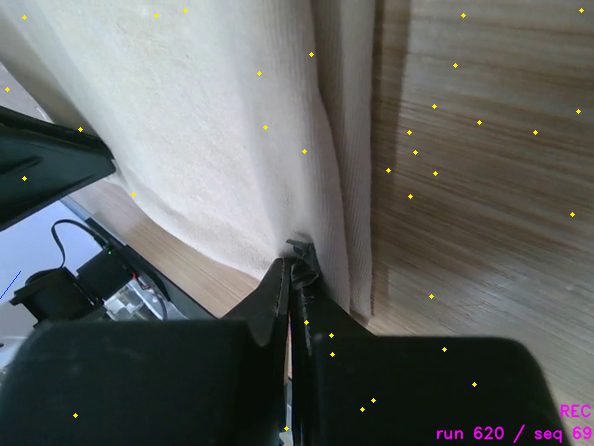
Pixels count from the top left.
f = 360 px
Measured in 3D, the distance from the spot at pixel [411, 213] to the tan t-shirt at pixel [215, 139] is 74 mm.
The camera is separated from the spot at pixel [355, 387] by 31 mm.
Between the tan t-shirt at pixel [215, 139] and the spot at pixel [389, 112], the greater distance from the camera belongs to the tan t-shirt at pixel [215, 139].
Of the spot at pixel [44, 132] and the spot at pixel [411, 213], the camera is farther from the spot at pixel [44, 132].
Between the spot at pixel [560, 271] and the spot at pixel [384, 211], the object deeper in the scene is the spot at pixel [384, 211].
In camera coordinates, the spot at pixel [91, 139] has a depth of 215 mm.
